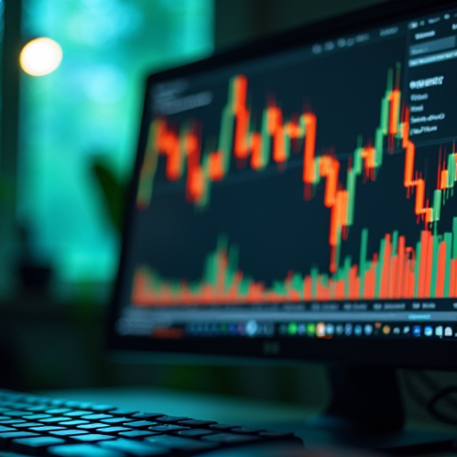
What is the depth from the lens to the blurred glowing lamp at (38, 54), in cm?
191.6
